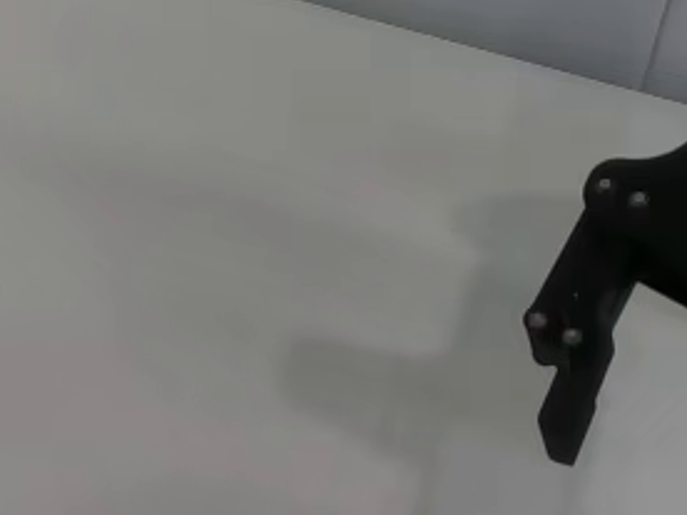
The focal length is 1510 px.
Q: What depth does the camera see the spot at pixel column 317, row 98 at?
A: Approximately 77.7 centimeters
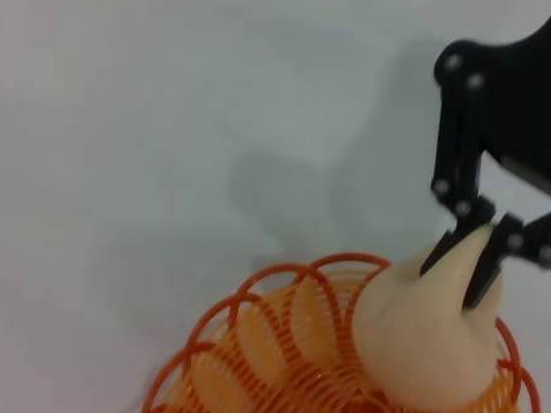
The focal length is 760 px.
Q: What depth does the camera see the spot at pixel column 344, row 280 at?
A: Approximately 31.8 centimeters
